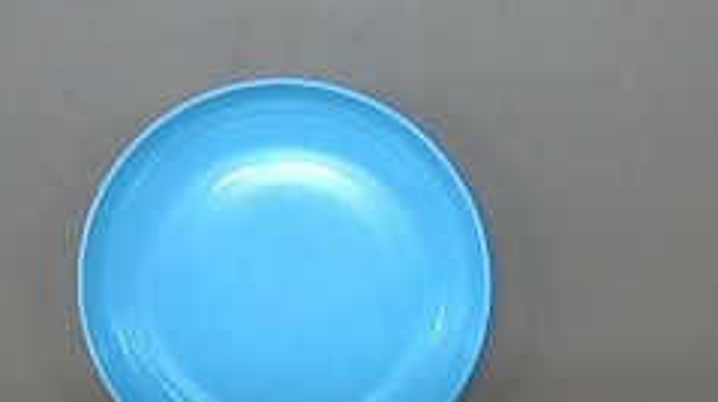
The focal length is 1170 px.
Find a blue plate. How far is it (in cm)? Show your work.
Location: (286, 283)
Edges: (79, 283), (491, 283)
Apparent span = 491 - 79 = 412 px
Physical span ~ 19.7 cm
Depth = focal length * physical span / apparent span = 1170 * 19.7 / 412 = 55.9 cm
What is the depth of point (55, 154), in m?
0.57
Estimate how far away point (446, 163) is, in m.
0.55
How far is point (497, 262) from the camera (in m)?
0.58
